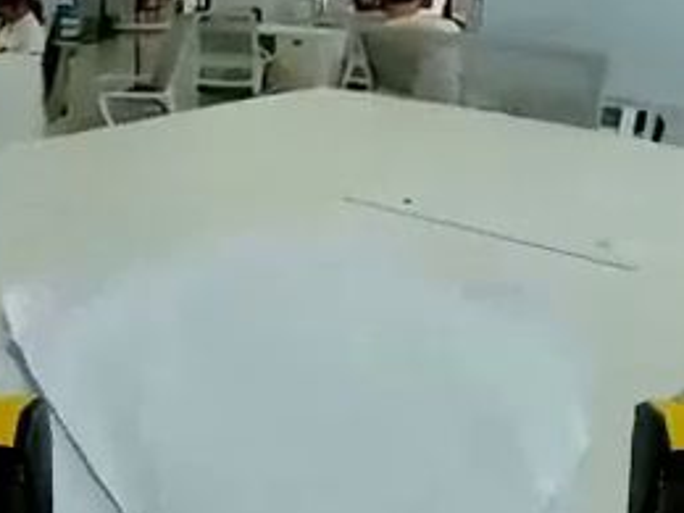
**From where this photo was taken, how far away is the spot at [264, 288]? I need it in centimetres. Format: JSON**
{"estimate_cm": 38.2}

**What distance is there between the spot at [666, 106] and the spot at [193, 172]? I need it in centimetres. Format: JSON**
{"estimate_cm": 109.7}

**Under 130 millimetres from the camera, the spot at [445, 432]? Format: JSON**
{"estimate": false}

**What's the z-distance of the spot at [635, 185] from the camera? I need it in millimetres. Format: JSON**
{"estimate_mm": 648}

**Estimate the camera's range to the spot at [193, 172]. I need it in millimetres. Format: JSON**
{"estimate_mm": 614}

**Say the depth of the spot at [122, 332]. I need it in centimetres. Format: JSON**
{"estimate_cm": 31.5}

